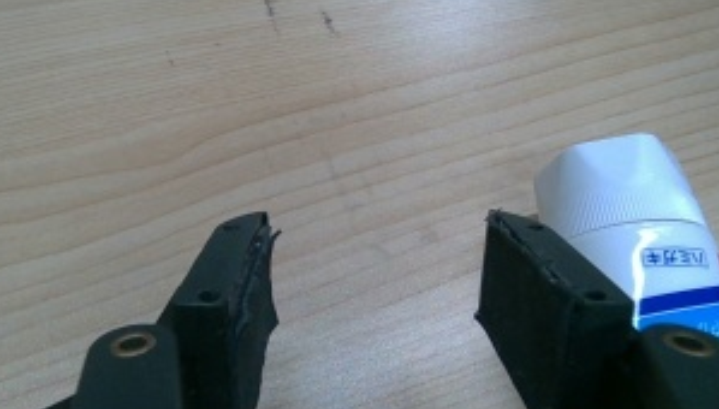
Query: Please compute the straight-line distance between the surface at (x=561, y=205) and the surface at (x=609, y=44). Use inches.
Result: 4.4
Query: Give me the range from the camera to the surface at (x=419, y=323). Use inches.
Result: 5.7
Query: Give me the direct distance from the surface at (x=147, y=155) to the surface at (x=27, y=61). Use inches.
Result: 2.6
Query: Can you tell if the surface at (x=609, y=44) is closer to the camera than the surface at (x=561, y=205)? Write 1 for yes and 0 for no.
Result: 0
